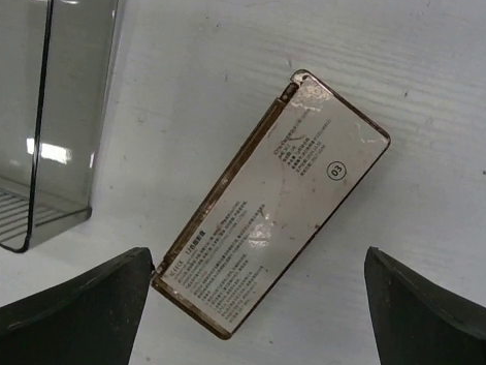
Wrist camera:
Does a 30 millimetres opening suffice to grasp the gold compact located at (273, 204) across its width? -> no
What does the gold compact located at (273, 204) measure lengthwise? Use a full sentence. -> The maximum extent of the gold compact located at (273, 204) is roughly 128 millimetres.
